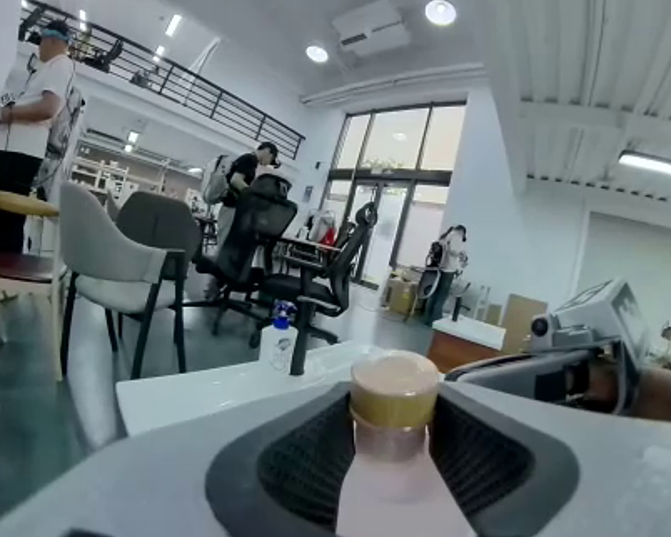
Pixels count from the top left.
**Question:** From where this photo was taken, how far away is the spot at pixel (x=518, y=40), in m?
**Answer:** 1.107 m

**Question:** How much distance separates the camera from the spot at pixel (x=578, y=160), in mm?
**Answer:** 2139 mm

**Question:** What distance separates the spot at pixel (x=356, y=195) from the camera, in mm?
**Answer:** 6008 mm

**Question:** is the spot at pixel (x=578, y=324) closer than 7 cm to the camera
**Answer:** no

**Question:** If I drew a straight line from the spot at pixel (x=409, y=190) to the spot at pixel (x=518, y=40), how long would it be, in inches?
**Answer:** 154.4 in

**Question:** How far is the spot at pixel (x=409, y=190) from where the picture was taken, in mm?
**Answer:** 5016 mm

